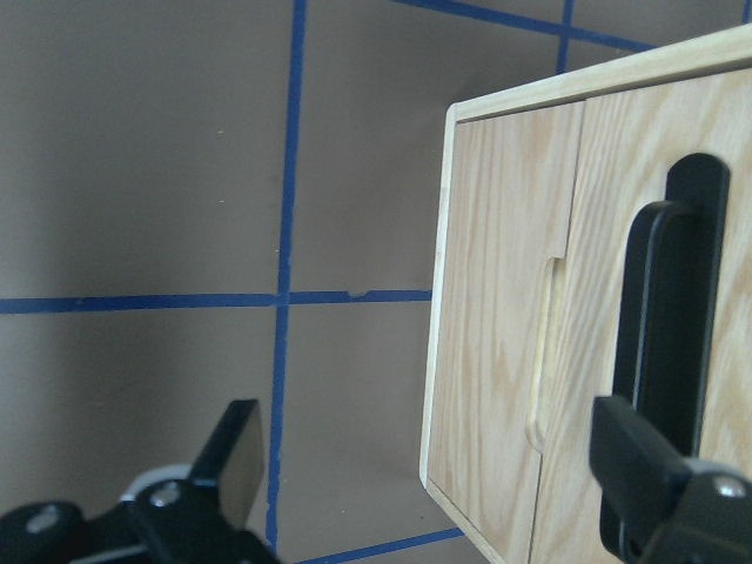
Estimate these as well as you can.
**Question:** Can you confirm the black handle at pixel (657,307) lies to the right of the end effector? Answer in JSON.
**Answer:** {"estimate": true}

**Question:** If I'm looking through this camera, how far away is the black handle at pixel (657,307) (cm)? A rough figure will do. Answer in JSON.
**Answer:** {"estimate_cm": 24}

